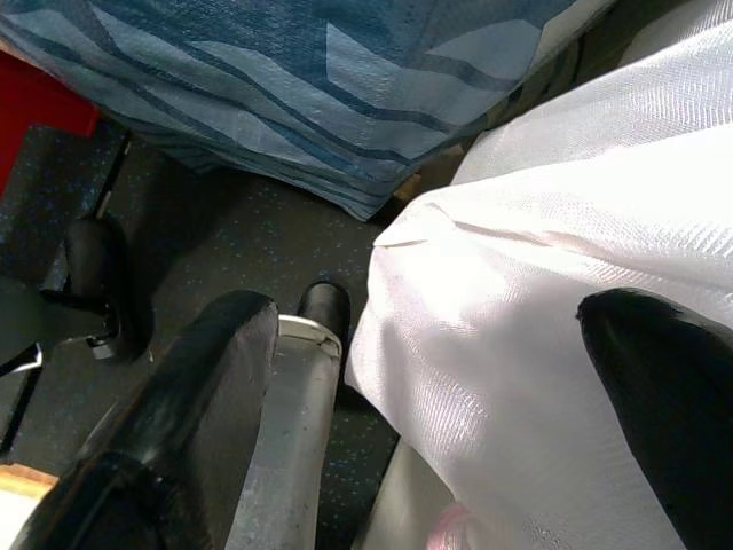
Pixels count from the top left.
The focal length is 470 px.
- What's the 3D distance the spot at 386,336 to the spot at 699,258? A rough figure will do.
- 17 centimetres
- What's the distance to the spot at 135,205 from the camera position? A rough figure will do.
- 62 centimetres
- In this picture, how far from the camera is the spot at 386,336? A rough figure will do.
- 25 centimetres
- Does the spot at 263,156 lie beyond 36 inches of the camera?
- Nope
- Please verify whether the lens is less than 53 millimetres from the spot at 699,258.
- Nope
